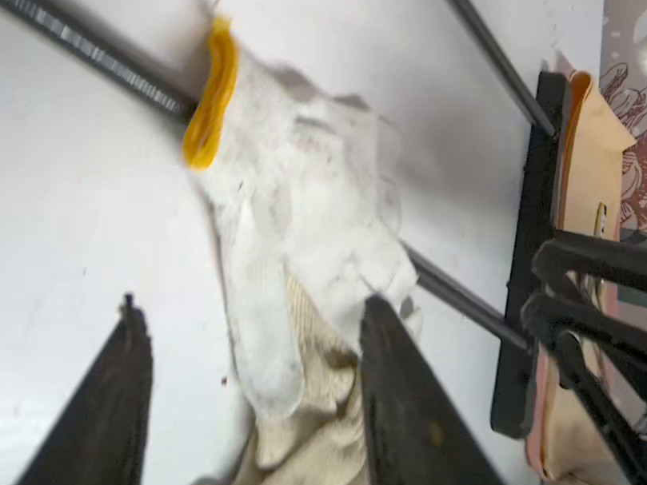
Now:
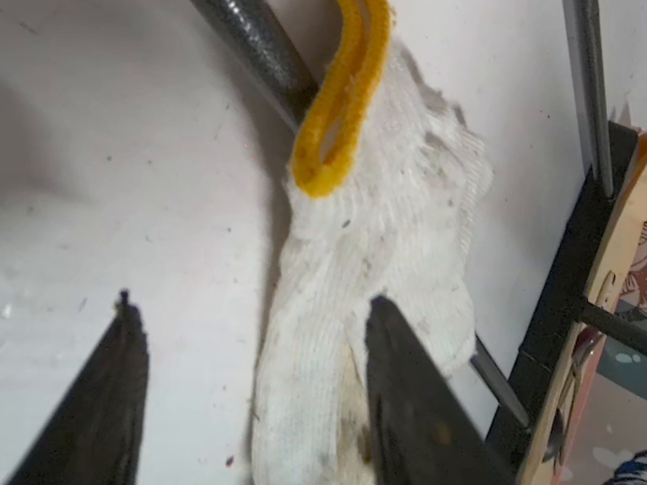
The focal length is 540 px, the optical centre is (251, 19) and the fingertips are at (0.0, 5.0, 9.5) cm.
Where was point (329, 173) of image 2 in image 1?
[203, 153]
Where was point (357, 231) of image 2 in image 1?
[255, 191]
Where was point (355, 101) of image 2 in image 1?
[216, 106]
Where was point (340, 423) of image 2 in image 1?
[302, 340]
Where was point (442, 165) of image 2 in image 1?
[312, 135]
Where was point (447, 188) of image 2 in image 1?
[321, 150]
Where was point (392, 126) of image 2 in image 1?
[260, 117]
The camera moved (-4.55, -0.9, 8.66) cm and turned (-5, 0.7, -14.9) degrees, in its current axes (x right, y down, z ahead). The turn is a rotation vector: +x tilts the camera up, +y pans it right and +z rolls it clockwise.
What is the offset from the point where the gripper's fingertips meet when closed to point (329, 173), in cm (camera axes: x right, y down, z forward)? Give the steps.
Match in image 1: (203, 153)
Lens distortion: small
With the camera's turn undone = (203, 153) rotated by (5, -0.7, 14.9) degrees = (171, 87)
Parallax in x = 171 - 329 = -158 px
Pixels from centre = 171 - 251 = -80 px
Depth = (focal length * move right - pixels from centre * move ahead) / parallax = (540 * (-4.55) - (-80) * 8.66) / (-158) = (-2457 - (-692.8)) / (-158) = -1764.2 / (-158) = 11.2 cm
Right of the camera: about 1.6 cm
Down from the camera: about 3.0 cm
Offset = (right, down, depth) - fingertips = (1.6, 3.0, 11.2) - (0.0, 5.0, 9.5) = (1.6, -2.0, 1.7) cm
Between the fingers? no
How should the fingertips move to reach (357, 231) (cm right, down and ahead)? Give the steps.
Match in image 1: (255, 191)
Lens distortion: small
With the camera's turn undone = (255, 191) rotated by (5, -0.7, 14.9) degrees = (211, 135)
Parallax in x = 211 - 357 = -146 px
Pixels from centre = 211 - 251 = -40 px
Depth = (focal length * move right - pixels from centre * move ahead) / parallax = (540 * (-4.55) - (-40) * 8.66) / (-146) = (-2457 - (-346.4)) / (-146) = -2110.6 / (-146) = 14.5 cm
Right of the camera: about 2.8 cm
Down from the camera: about 5.3 cm
Offset = (right, down, depth) - fingertips = (2.8, 5.3, 14.5) - (0.0, 5.0, 9.5) = (2.8, 0.3, 5.0) cm
Between the fingers? no
